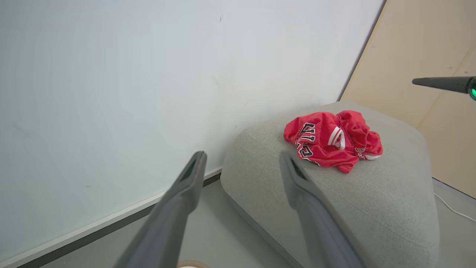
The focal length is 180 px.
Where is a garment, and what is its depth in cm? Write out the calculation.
Position in the image: (334, 140)
Edges: (331, 113), (334, 165)
Size in the image = sqrt((334 - 331)**2 + (165 - 113)**2) = 52 px
Real size ~ 13.1 cm
Distance from the camera = focal length * real size / size in the image = 180 * 13.1 / 52 = 45.3 cm
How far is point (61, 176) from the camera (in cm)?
37.1
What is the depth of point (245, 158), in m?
0.54
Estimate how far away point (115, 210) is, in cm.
51.5
